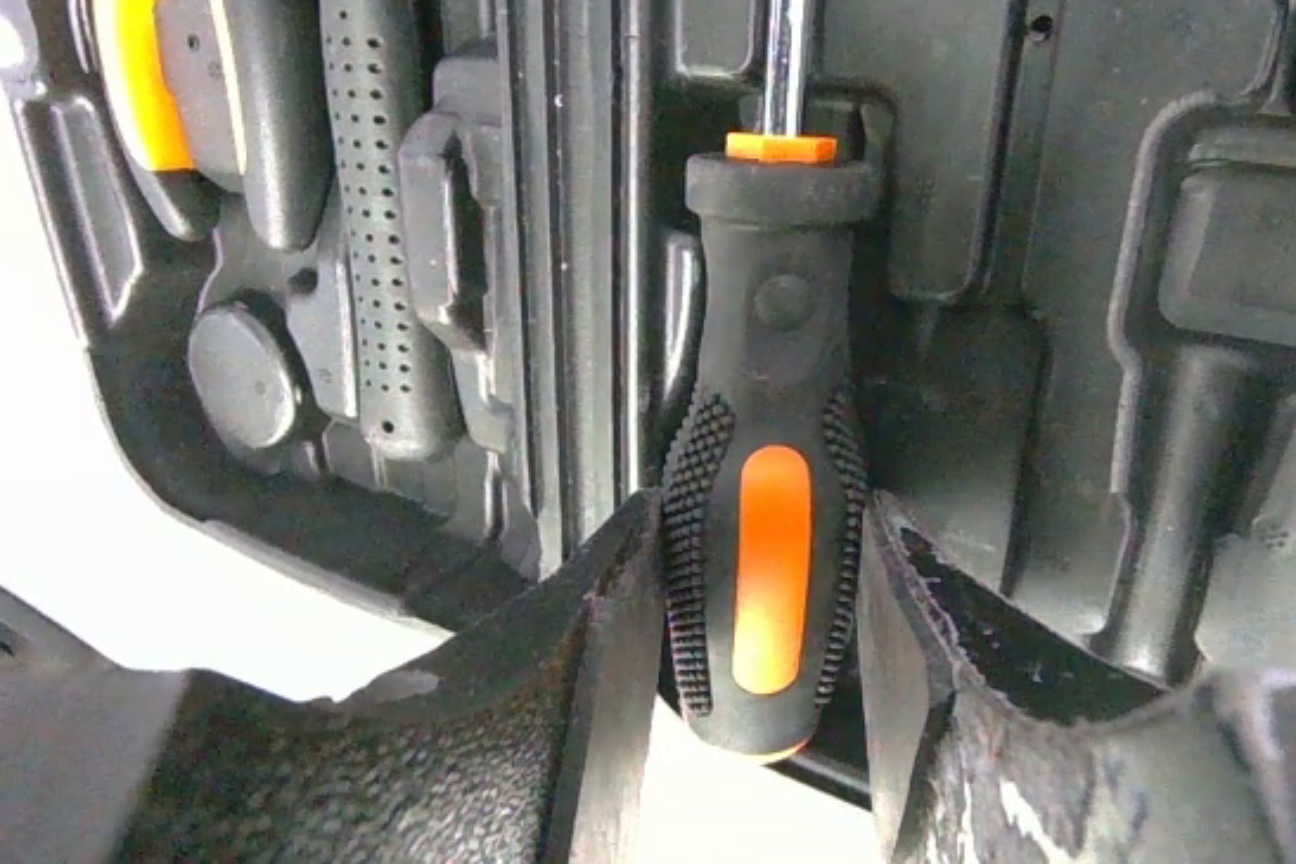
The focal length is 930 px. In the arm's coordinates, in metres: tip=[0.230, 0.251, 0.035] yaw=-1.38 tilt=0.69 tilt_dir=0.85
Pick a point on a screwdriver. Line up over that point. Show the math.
Screwdriver: at (766, 481)
Where the gripper would land: (779, 497)
Error right in the image ≈ 0.008 m
Error up in the image ≈ 0.013 m
Image right, in the arm's axes = (cos(yaw), sin(yaw)) = (cos(-1.38), sin(-1.38)) = (0.190, -0.982)
Image up, in the arm's axes = (-sin(yaw), cos(yaw)) = (0.982, 0.190)
Move = error right × image right + error up × image up = 0.008 × (0.190, -0.982) + 0.013 × (0.982, 0.190) = (0.014, -0.005) m
New position = tip + move = (0.230, 0.251) + (0.014, -0.005) = (0.244, 0.246) m
Distance to move = √(0.014² + (-0.005)²) = 0.015 m
Lined up to begin with (within 0.02 m)? 0.015 < 0.02, so yes
